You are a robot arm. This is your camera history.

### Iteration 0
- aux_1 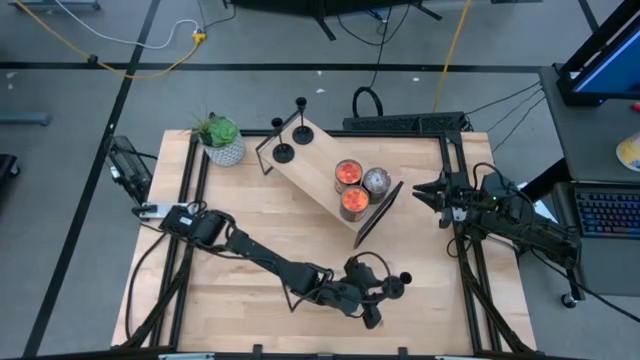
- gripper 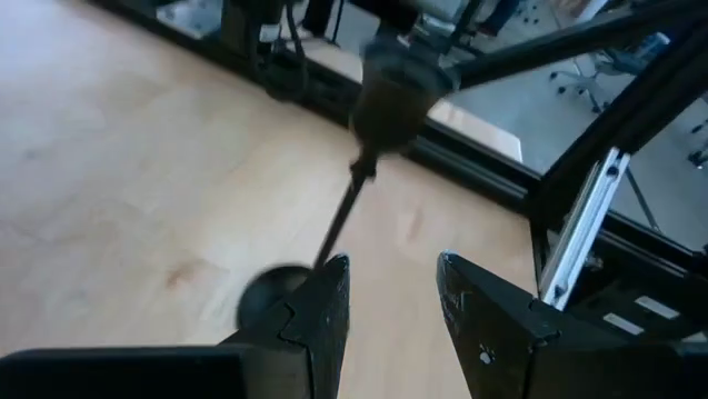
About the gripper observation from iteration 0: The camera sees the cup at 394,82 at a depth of 10.7 cm.

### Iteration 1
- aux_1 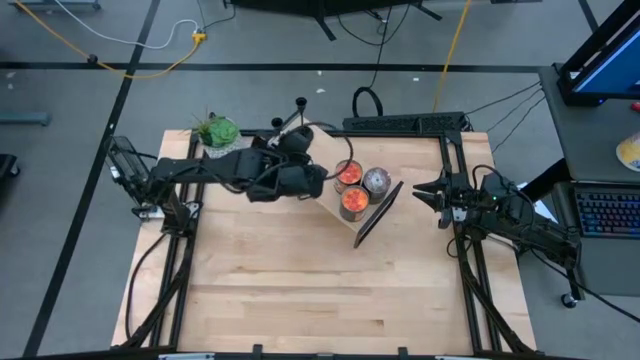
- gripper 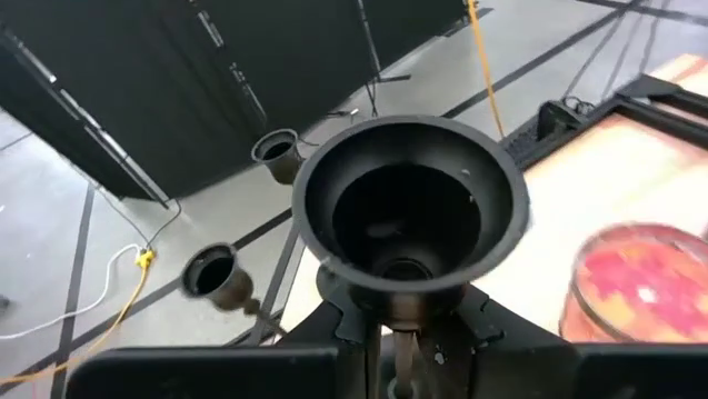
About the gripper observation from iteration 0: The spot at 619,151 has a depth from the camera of 31.4 cm.

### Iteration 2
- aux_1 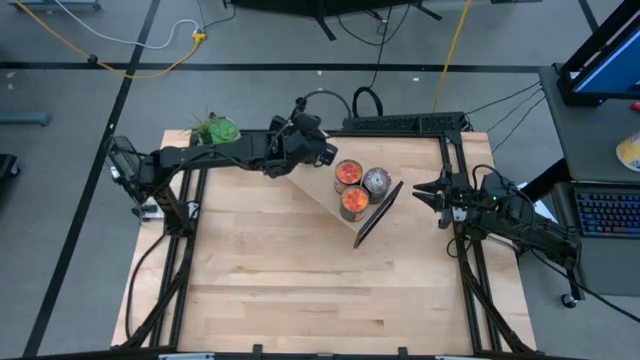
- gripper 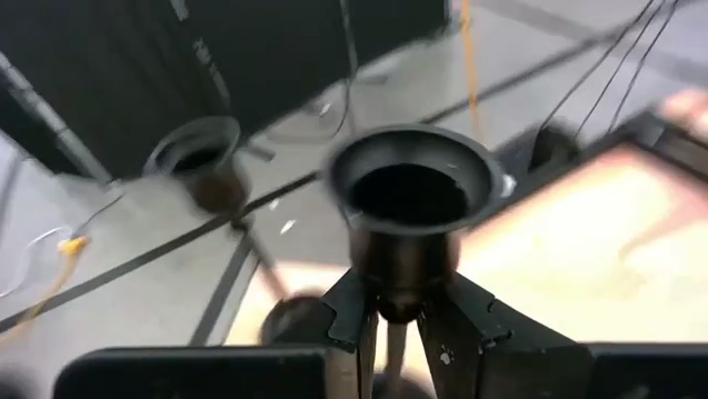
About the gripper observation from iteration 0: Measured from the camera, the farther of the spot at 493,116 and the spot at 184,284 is the spot at 493,116.
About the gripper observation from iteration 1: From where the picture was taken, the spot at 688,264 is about 19.2 cm away.
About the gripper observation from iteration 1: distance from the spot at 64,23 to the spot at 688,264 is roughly 230.7 cm
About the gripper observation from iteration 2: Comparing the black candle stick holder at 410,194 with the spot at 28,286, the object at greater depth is the spot at 28,286.
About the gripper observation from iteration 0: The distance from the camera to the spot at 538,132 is 271.2 cm.
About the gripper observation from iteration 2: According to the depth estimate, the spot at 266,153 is 207.0 cm from the camera.
